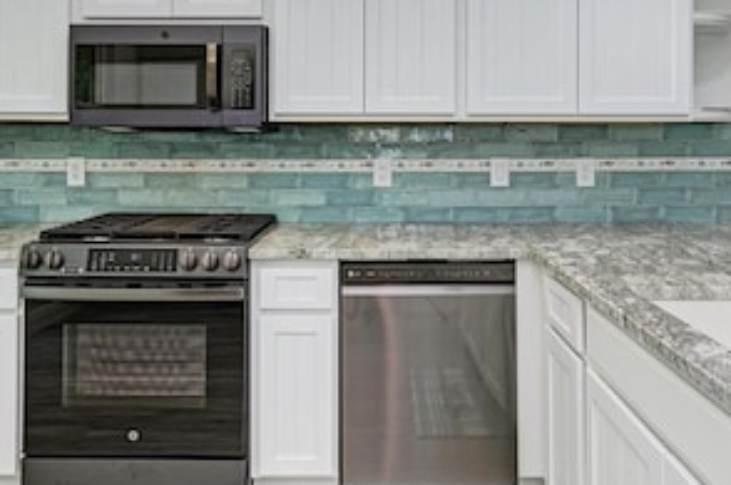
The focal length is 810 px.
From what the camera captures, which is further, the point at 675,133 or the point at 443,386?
the point at 675,133

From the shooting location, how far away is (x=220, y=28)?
10.00 ft

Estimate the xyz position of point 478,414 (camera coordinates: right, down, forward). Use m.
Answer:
(0.39, 0.57, 2.88)

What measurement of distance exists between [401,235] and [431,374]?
0.54 meters

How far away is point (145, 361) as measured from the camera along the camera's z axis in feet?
9.27

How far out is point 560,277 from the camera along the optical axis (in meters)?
2.40

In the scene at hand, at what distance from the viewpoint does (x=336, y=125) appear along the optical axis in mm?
3479

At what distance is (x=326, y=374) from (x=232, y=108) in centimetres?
104

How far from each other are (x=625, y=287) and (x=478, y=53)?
1.39m

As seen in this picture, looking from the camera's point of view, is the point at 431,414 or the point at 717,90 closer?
the point at 431,414

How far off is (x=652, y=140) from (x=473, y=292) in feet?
4.11

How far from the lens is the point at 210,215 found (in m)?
3.45

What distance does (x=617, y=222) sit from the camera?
11.5ft

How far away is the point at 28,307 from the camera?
280 centimetres

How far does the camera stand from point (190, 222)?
316 cm

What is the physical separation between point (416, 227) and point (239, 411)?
3.37 ft

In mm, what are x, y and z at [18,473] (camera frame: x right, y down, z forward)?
(-1188, 776, 2929)

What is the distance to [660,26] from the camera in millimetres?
3105

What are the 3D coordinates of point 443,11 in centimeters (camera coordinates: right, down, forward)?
(31, -91, 311)

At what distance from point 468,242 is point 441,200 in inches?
23.7

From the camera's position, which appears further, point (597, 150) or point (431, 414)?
point (597, 150)
